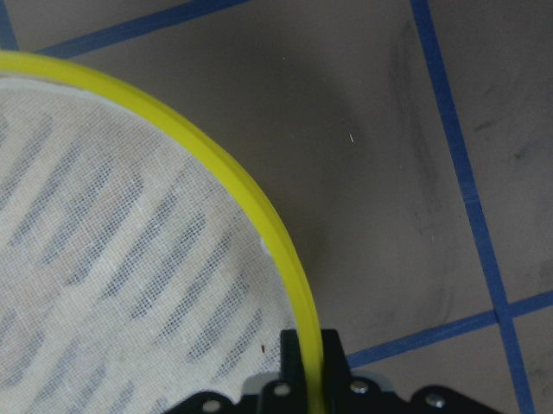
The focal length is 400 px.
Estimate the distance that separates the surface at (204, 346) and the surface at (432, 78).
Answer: That's roughly 20.0 cm.
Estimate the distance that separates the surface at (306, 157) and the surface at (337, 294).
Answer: That's roughly 8.9 cm.
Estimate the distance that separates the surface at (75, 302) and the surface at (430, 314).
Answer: That's roughly 20.5 cm.
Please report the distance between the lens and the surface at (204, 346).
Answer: Approximately 16.0 cm.
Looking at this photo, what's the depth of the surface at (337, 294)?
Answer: It's about 25.3 cm away.
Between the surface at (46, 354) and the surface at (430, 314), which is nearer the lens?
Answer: The surface at (46, 354) is nearer.
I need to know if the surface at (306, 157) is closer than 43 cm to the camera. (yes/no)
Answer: yes
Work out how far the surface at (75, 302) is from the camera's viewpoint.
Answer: Close to 16.1 cm.
